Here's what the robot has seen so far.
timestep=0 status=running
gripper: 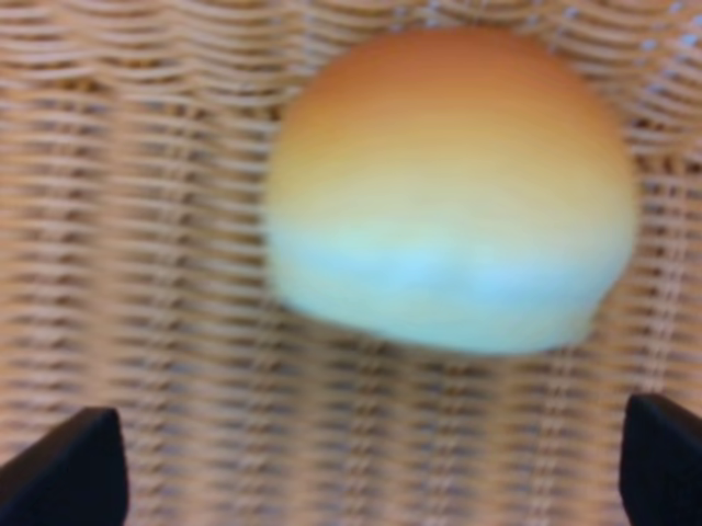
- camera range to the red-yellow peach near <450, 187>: 114 mm
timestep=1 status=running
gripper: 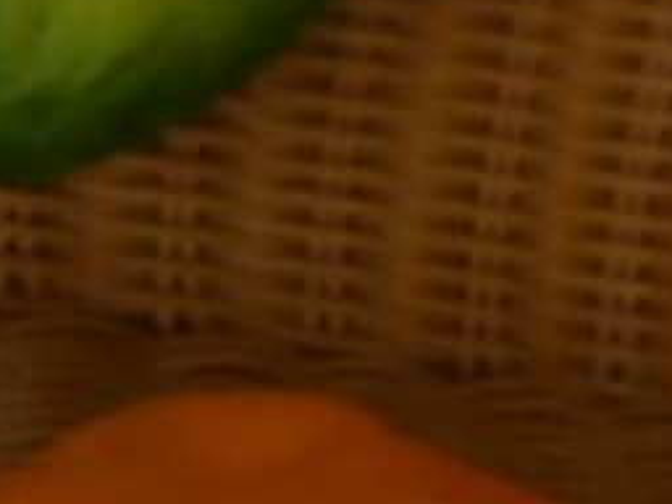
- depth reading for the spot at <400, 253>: 250 mm
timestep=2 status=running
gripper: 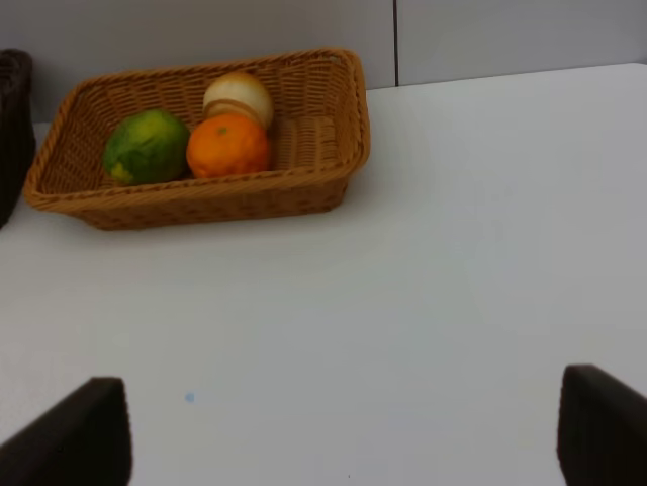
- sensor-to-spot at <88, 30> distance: 627 mm
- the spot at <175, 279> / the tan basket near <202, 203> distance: 69 mm
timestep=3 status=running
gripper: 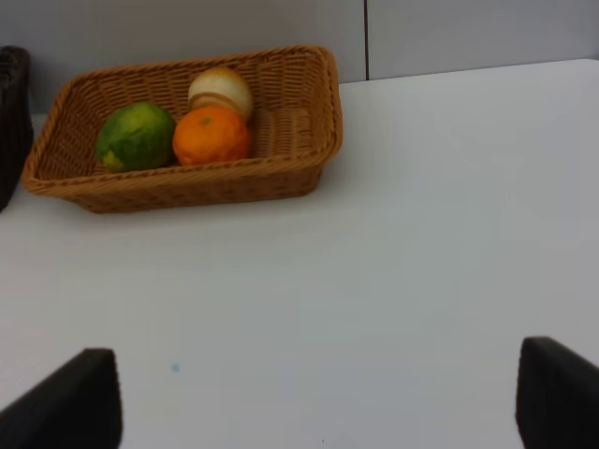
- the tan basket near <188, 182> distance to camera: 493 mm
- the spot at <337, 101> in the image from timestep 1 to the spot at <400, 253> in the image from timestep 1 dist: 26 mm
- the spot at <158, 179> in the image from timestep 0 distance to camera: 170 mm
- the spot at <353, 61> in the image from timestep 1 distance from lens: 245 mm
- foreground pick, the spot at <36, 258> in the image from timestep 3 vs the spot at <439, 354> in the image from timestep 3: the spot at <439, 354> in the image from timestep 3
